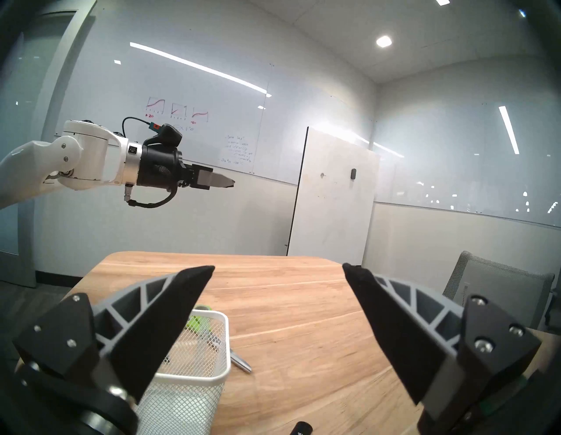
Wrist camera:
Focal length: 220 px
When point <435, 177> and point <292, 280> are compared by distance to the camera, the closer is point <292, 280>.
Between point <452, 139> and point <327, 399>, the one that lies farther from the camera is point <452, 139>.
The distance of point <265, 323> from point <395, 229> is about 2.6 m.
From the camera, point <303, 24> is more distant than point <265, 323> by 1.7 m.
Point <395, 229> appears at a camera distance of 2.6 m.
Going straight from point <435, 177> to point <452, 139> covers 0.5 m.
